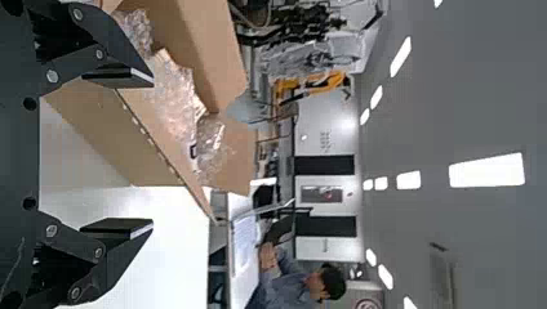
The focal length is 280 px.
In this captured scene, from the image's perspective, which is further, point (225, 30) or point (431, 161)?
point (431, 161)

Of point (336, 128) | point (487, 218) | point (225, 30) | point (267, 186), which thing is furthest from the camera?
point (336, 128)

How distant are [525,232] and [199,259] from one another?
283.2 centimetres

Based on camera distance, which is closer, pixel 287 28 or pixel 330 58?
pixel 287 28

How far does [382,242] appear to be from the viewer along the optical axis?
721.1cm

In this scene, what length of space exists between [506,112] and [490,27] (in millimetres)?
874

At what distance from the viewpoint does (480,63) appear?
2860mm

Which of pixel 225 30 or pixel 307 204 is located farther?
pixel 307 204

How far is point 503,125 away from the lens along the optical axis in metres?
2.526

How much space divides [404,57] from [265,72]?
258.8cm

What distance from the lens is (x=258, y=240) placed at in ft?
5.327

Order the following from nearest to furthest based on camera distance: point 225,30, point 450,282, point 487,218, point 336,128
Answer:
point 225,30 → point 487,218 → point 450,282 → point 336,128

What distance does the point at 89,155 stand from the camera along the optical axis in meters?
0.328

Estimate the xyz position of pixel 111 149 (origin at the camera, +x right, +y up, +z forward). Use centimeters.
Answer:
(-19.4, 0.4, 33.1)

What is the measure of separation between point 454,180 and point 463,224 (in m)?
0.520

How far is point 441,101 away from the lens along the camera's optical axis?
12.293 ft

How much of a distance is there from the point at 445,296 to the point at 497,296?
1119 mm

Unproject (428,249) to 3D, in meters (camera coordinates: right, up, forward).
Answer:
(2.364, -1.473, 4.235)

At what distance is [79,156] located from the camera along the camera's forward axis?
1.030 feet

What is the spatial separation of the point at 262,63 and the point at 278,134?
136.1 centimetres

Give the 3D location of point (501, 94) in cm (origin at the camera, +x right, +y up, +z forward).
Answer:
(208.7, 54.0, 254.3)

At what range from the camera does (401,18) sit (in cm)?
524.7

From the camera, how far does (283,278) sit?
1.963m
